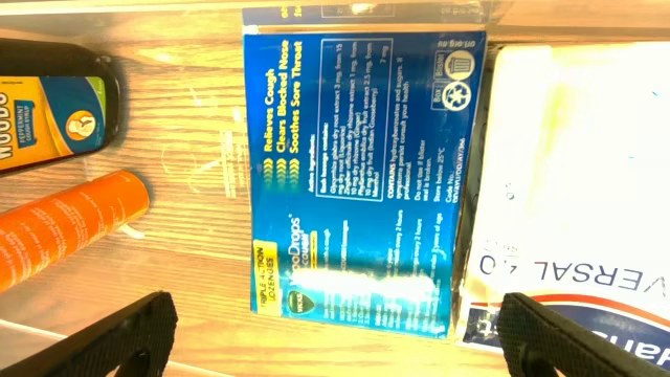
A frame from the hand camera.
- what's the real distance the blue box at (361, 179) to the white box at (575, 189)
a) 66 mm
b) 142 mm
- a)
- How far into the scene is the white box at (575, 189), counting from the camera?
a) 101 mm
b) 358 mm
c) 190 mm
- a)
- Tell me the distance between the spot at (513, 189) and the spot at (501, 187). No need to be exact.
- 3 mm.
